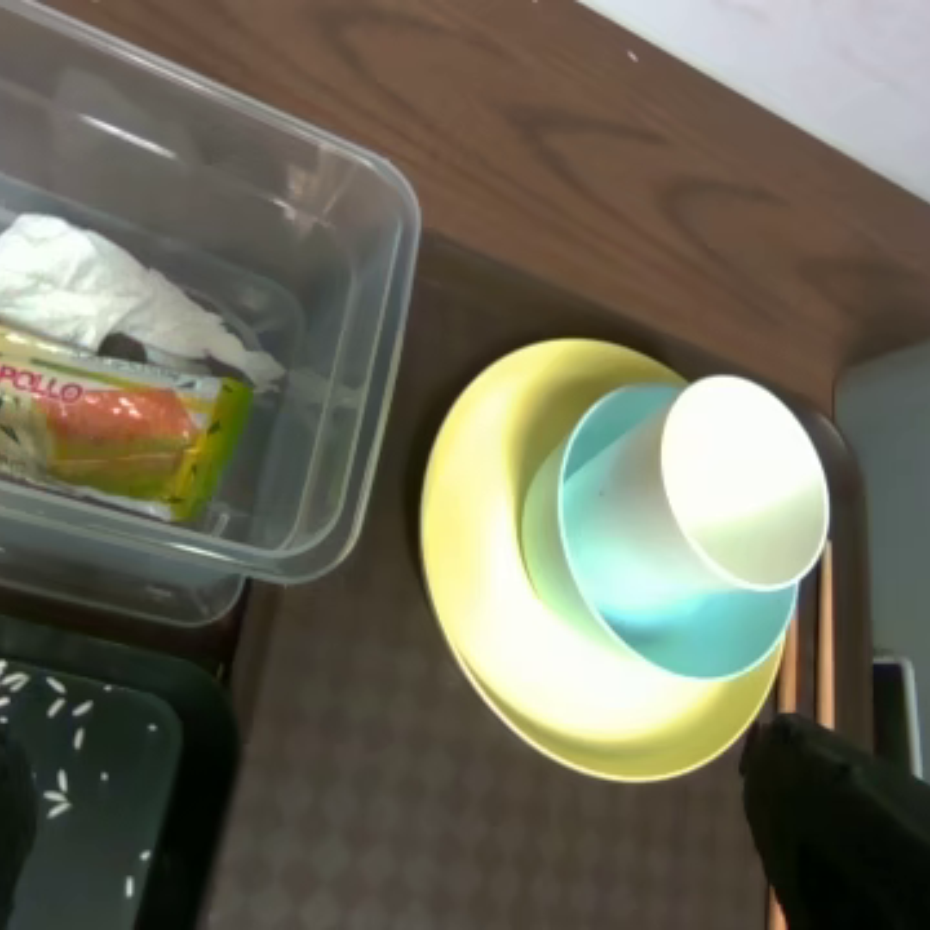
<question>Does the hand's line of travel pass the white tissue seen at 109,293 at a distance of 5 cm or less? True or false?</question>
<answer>False</answer>
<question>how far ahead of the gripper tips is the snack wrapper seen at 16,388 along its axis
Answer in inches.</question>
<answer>Along the gripper's pointing direction, the snack wrapper seen at 16,388 lies ahead of the fingertips by 7.1 in.</answer>
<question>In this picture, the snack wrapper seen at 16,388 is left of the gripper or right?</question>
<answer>Relative to the end effector, the snack wrapper seen at 16,388 falls on the left.</answer>
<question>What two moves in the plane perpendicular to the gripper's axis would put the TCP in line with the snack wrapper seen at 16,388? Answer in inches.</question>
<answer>To line the gripper up with the snack wrapper seen at 16,388 in its own frame, it should move 4.6 in left and 0.9 in down.</answer>
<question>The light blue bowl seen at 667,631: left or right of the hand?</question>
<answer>Measured against the claw, the light blue bowl seen at 667,631 lies right.</answer>
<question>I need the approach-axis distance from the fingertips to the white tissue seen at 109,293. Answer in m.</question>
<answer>Measured along the approach axis, the fingertips are short of the white tissue seen at 109,293 by 0.208 m.</answer>
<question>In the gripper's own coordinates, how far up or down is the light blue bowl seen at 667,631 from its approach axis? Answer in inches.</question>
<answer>For the arm to point straight at the light blue bowl seen at 667,631, its up/down shift in the end effector's frame is 5.2 in down.</answer>
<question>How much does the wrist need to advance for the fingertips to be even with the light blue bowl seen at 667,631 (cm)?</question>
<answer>The forward offset of the light blue bowl seen at 667,631 from the gripper's fingertips along the approach axis is 20.0 cm.</answer>
